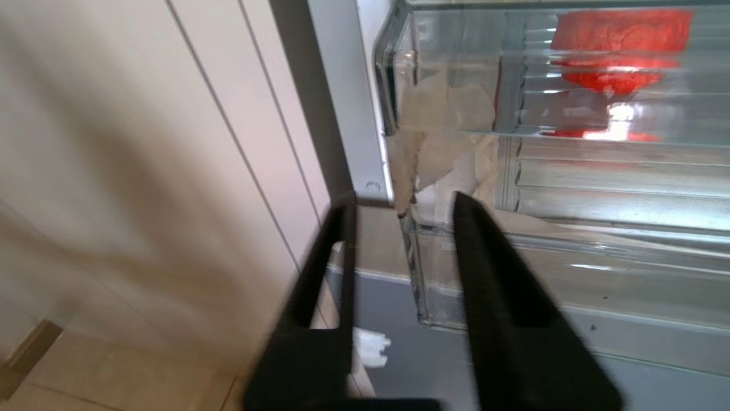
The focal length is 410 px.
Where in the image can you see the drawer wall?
(631,176)

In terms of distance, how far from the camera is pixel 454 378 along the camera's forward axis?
0.513m

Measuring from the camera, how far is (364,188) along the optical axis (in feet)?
1.180

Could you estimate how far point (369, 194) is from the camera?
354 mm

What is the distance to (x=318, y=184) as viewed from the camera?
40.3 centimetres

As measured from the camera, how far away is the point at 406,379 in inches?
21.29

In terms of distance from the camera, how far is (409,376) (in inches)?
20.72
